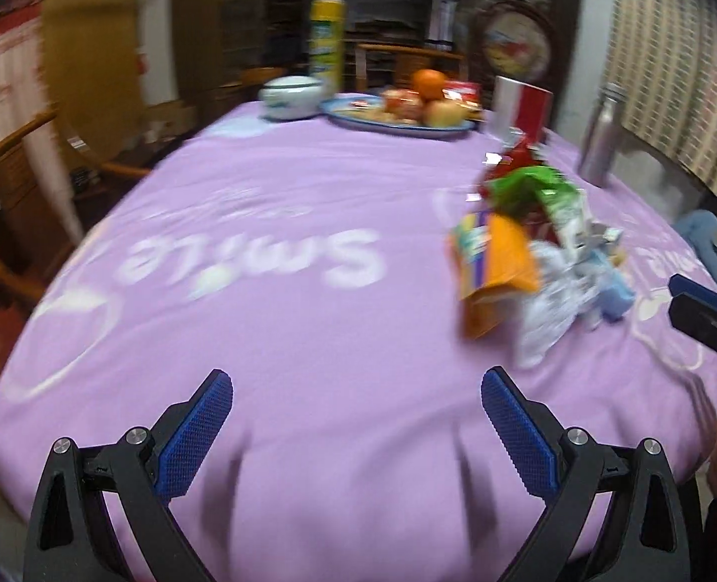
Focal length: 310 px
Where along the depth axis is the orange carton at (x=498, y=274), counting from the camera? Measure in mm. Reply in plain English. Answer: Looks like 144 millimetres.
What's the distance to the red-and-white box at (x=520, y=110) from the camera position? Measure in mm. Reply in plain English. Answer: It's roughly 436 millimetres from the lens.
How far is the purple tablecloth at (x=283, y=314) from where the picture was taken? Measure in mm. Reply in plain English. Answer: Looks like 177 millimetres.
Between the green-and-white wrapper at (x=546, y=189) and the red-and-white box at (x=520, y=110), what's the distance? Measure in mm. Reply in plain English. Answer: ~417 millimetres
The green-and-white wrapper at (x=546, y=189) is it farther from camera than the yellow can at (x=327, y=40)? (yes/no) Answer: No
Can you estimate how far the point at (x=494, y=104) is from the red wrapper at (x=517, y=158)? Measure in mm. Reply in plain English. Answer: That's roughly 471 millimetres.
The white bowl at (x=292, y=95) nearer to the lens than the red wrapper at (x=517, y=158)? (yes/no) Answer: No
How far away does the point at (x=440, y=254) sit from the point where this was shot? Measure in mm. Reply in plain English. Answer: It's about 225 millimetres away.
